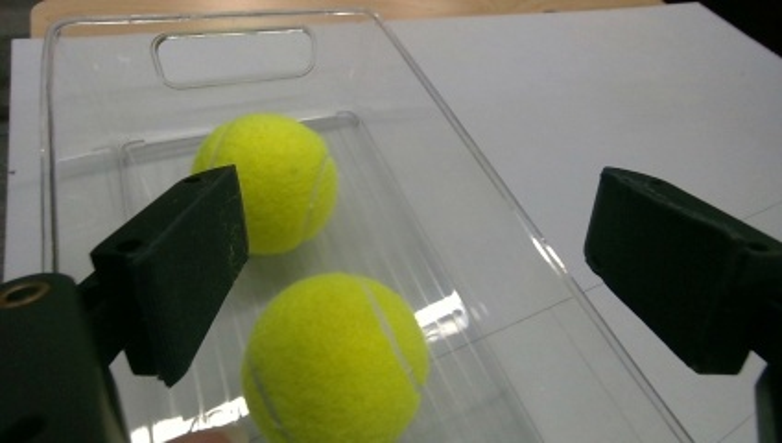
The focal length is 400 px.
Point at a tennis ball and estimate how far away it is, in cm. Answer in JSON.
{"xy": [275, 150], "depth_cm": 17.3}
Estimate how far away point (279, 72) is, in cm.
25.8
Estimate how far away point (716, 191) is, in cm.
32.6
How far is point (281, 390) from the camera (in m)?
0.127
